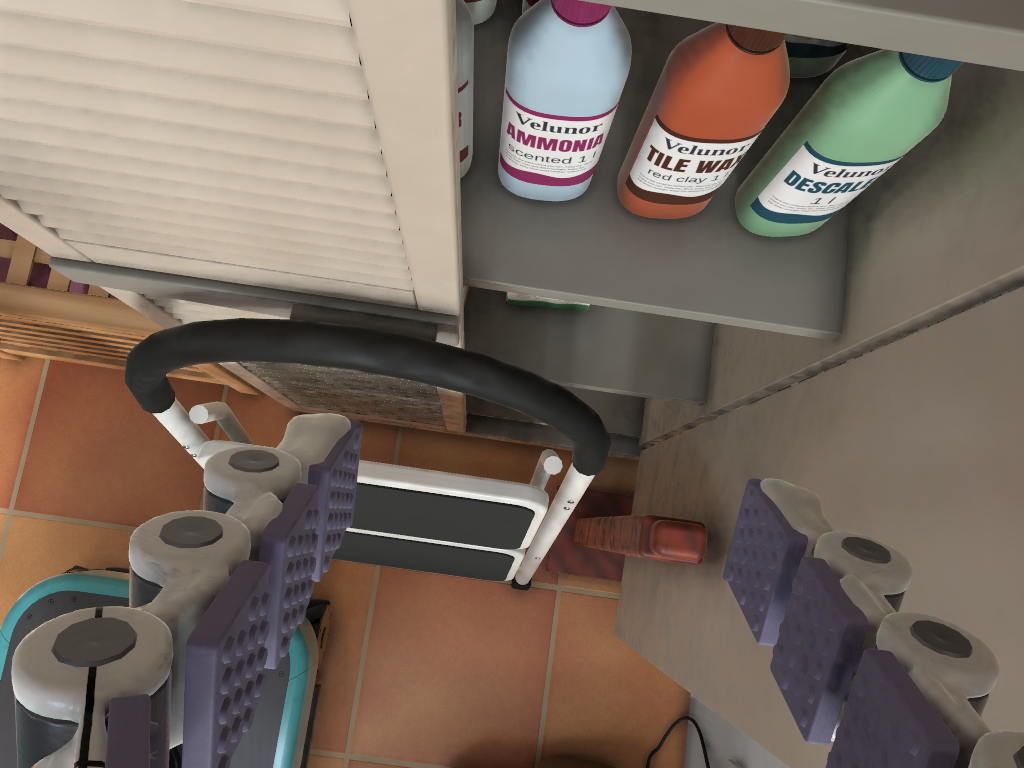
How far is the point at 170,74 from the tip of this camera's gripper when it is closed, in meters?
0.299

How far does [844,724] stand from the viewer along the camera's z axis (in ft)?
0.362

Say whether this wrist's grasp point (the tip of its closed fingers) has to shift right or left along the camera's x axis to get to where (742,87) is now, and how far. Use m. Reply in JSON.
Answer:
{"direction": "right", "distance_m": 0.135}

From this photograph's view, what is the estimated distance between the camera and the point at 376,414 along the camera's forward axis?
144.0 cm

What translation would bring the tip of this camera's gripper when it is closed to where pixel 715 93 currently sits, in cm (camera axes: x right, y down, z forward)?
(11.9, -20.7, 35.8)

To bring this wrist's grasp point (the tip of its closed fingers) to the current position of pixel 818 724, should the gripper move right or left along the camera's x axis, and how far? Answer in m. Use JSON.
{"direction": "right", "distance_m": 0.038}

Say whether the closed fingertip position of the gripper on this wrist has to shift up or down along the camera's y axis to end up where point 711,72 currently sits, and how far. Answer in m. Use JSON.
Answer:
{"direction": "up", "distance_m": 0.216}

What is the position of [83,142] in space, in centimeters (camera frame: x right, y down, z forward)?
(-22.5, -12.7, 42.7)

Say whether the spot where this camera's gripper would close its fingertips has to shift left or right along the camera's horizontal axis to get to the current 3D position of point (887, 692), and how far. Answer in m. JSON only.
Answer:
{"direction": "right", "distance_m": 0.040}

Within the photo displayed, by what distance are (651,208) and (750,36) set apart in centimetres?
22.5

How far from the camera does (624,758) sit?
147.7cm

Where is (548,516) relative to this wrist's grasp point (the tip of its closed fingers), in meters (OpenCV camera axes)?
(0.039, 0.140, 0.884)

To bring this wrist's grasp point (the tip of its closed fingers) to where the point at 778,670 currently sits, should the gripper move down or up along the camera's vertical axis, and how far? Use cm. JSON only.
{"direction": "down", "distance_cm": 1.9}

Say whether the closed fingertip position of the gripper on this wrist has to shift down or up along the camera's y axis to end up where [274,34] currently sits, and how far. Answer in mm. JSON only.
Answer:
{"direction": "up", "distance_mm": 158}

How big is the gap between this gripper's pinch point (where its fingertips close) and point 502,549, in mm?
966

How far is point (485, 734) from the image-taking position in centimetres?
147.1

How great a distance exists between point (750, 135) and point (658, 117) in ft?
0.209

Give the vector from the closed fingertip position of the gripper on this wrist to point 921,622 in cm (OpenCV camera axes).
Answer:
(5.0, 0.6, -3.4)

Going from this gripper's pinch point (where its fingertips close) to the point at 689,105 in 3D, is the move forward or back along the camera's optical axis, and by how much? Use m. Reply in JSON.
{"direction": "forward", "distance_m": 0.371}
